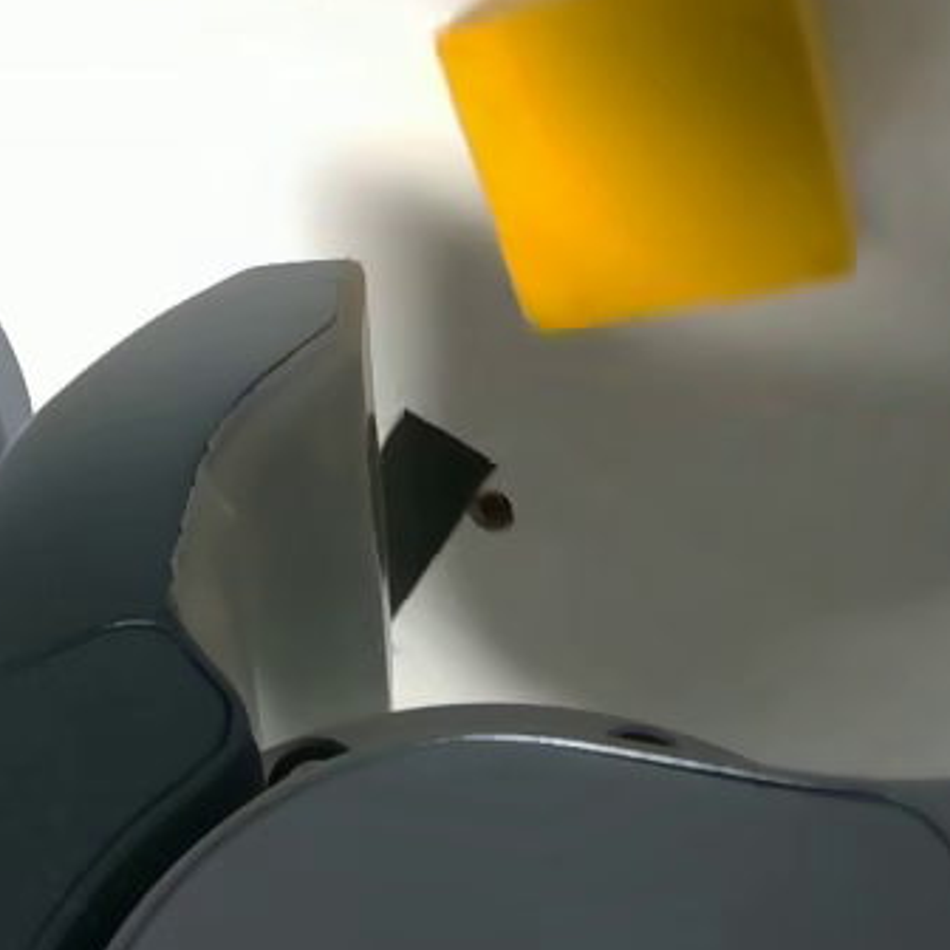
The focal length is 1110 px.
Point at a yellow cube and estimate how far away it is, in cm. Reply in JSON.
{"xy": [637, 89], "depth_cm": 12.4}
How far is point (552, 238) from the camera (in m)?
0.136
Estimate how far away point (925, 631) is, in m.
0.189
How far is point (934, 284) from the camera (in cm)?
16.2
